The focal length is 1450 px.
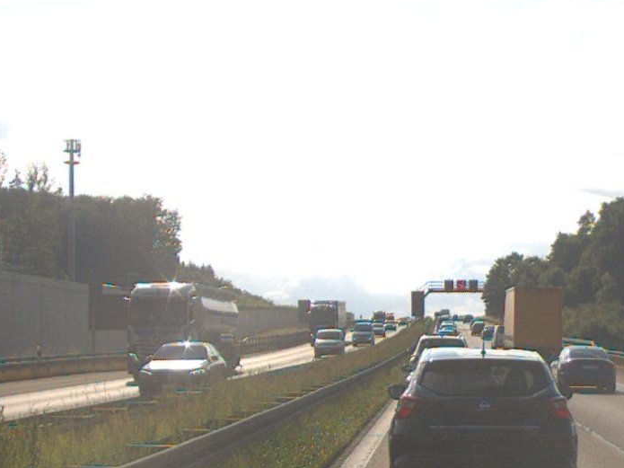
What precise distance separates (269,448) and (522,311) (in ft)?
201

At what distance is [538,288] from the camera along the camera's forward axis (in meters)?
75.2

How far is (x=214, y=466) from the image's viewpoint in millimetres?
12913

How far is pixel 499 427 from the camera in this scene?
498 inches

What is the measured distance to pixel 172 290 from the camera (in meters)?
60.8

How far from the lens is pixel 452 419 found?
12.7 metres

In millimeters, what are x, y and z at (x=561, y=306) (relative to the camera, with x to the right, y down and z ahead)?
(12966, 3577, 74888)

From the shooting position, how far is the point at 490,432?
41.6 feet

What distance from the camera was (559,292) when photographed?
7536cm

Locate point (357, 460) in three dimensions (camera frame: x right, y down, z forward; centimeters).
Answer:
(59, 281, 1888)

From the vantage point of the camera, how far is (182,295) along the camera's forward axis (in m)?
60.5

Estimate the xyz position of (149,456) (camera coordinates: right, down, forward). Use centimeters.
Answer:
(-120, 159, 1102)

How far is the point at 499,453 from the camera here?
12.5 m
